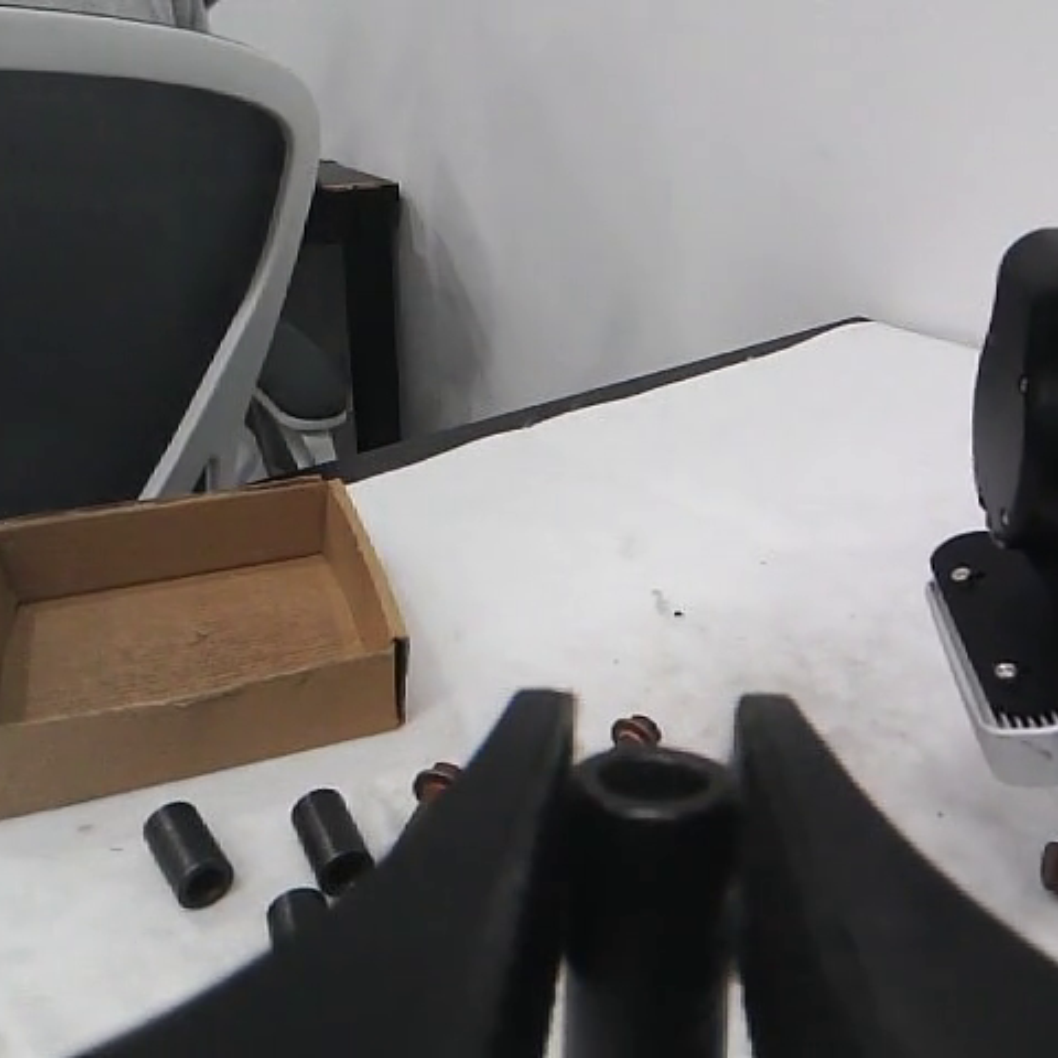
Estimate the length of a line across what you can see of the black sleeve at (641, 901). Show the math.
Actual size ≈ 1.5 cm
Edge pixels: (566, 901), (727, 902)
Apparent size = √((727 - 566)² + (902 - 901)²) = 161 px
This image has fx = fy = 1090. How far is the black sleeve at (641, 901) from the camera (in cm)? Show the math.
Depth = focal length · actual size / apparent size = 1090 · 1.5 / 161 = 10.2 cm
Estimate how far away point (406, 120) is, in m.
1.455
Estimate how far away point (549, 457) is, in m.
0.670
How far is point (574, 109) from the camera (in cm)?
119.0
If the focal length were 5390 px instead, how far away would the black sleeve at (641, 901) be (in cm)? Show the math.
Depth = focal length · actual size / apparent size = 5390 · 1.5 / 161 = 50.2 cm
